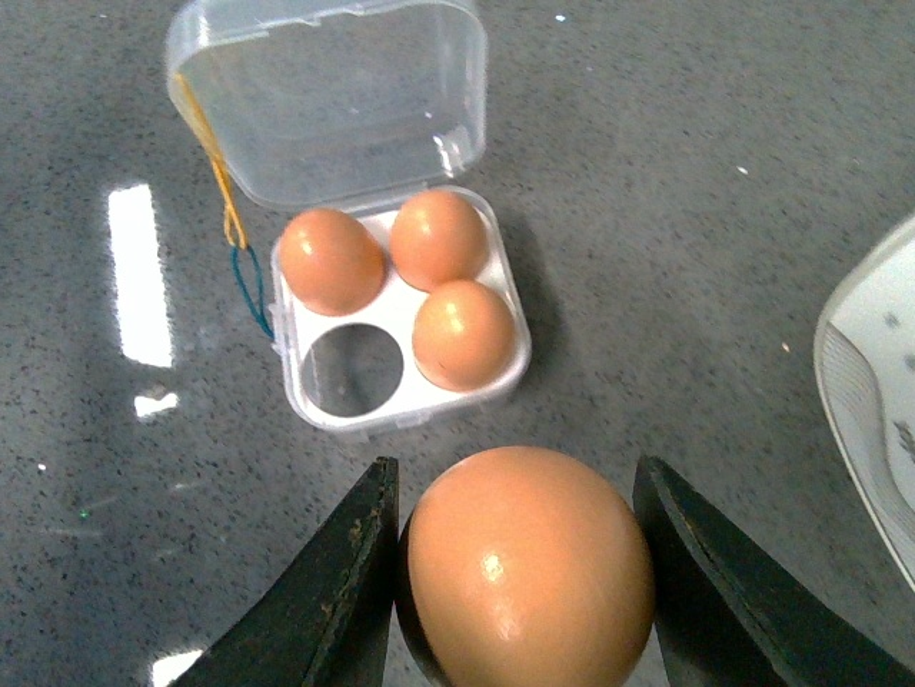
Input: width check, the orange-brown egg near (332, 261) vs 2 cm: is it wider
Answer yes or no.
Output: Yes.
